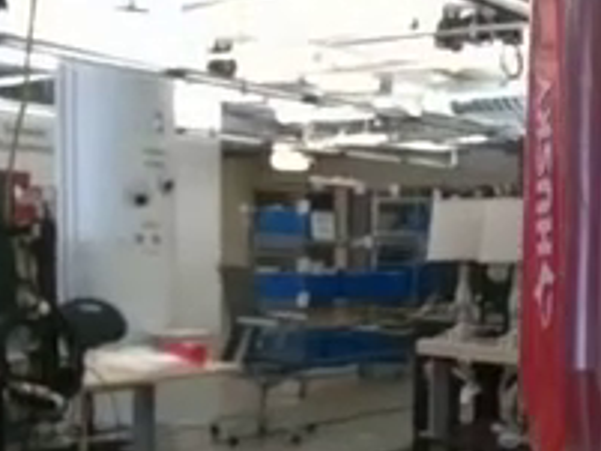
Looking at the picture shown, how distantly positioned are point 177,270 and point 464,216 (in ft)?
8.120

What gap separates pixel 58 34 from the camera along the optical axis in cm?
551.4

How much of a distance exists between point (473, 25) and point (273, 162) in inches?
52.89

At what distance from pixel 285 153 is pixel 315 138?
18.4cm

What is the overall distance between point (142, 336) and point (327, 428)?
1592 mm

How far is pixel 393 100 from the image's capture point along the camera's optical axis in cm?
555.2

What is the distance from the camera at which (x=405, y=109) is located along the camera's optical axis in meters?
5.549

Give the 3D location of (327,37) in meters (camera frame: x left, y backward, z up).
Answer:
(-0.178, -5.561, 1.016)

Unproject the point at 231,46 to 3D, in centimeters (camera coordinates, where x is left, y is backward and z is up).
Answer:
(32.5, -561.9, 95.1)

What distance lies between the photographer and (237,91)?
563.7 centimetres

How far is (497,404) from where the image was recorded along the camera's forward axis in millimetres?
3329

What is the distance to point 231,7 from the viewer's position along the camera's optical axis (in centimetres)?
560.0

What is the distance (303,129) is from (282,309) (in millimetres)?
1002

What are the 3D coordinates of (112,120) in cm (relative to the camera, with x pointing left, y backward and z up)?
(89.0, -532.6, 50.4)

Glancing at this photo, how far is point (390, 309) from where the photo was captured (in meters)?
5.614

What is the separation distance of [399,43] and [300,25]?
0.536m

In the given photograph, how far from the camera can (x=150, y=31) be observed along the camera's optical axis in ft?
18.437

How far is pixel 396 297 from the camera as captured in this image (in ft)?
18.428
